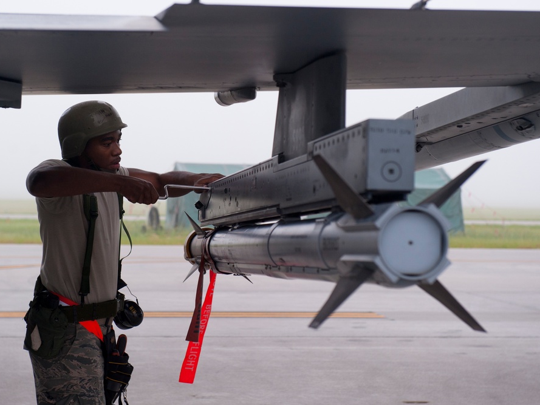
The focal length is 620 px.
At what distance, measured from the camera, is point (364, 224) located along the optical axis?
238 centimetres

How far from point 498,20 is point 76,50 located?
219 cm

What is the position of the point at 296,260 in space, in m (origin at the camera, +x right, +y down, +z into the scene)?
(0.13, 0.28, 3.01)

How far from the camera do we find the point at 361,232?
2.42 meters

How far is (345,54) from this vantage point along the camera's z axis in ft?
11.6

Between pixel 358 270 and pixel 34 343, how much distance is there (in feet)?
6.03

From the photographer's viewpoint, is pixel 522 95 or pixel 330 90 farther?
pixel 522 95

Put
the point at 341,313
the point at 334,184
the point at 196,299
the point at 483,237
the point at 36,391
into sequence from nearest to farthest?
the point at 334,184, the point at 36,391, the point at 196,299, the point at 341,313, the point at 483,237

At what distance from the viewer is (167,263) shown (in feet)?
61.7

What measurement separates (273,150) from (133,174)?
1.03 metres

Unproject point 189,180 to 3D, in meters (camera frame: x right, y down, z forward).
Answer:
(-0.57, -0.15, 4.41)

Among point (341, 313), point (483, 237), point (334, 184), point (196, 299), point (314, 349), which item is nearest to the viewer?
point (334, 184)

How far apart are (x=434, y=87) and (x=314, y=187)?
1.98 metres

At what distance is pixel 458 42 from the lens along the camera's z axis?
11.0ft

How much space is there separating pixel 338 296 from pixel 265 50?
1.61m

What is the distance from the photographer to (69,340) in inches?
130

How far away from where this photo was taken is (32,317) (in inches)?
131

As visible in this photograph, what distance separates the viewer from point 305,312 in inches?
432

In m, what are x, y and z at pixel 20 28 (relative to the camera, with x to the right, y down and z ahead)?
(-1.18, -0.82, 2.95)

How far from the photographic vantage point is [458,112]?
15.0ft

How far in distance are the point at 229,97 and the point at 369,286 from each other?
10739 mm

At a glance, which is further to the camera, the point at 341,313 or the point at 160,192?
the point at 341,313

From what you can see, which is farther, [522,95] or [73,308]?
[522,95]
